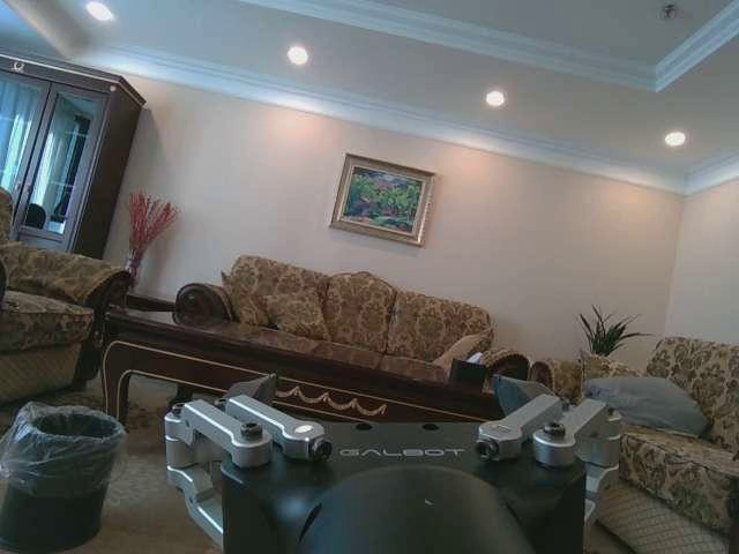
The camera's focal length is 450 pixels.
Depth to the table near (290, 374), please. Give it in m. Answer: 1.60 m
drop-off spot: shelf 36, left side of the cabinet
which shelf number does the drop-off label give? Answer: shelf 36
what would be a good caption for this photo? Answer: a robot gripper's tilted view of a formal living room with patterned sofas.
What's the z-distance of the point at (327, 345) from the camera? Give it in m. Answer: 2.18 m
How far does the camera sit from the black bin near (52, 473)? Give it in m. Answer: 1.00 m
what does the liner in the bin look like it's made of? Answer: clear, thin plastic
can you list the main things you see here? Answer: there's a gripper, patterned sofas with cushions, a dark coffee table, a bin, a framed painting, a cabinet and some plants.
